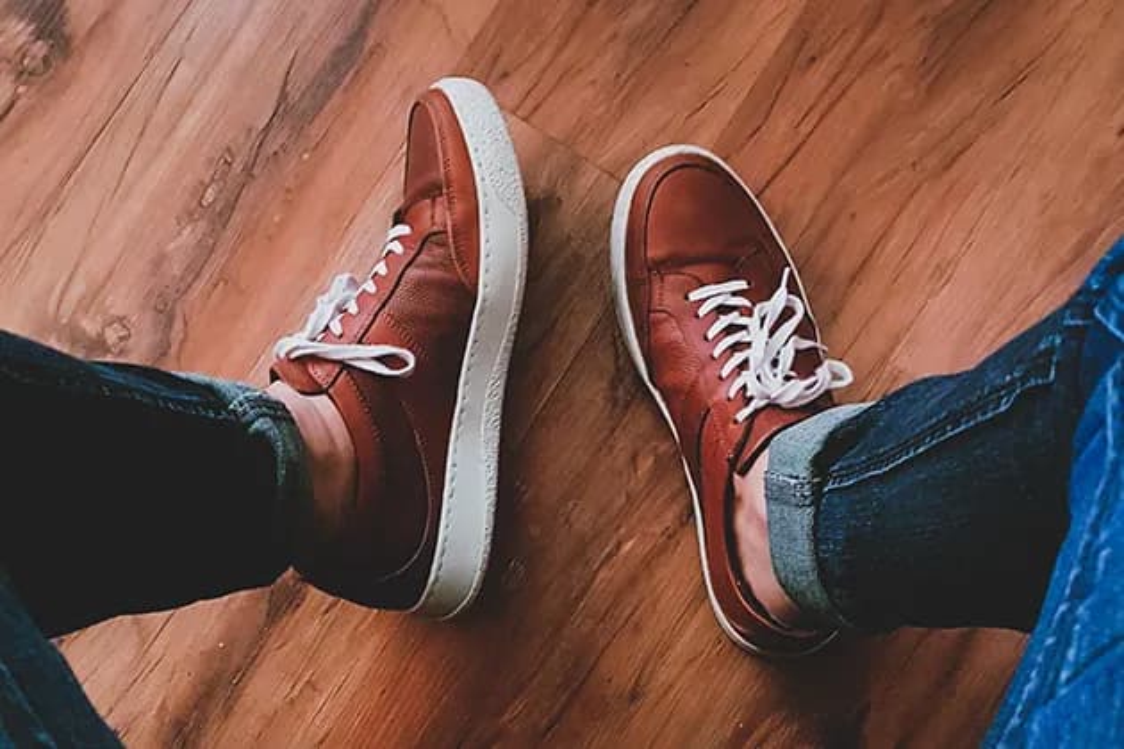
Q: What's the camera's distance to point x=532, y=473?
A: ~40 in.
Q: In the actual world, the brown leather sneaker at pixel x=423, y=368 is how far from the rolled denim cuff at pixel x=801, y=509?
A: ~9 in.
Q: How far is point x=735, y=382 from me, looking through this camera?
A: ~38 in.
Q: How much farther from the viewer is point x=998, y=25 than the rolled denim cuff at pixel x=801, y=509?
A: ~5 in.
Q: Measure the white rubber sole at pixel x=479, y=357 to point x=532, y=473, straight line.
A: ~3 in.
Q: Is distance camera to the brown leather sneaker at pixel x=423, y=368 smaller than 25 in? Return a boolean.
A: False
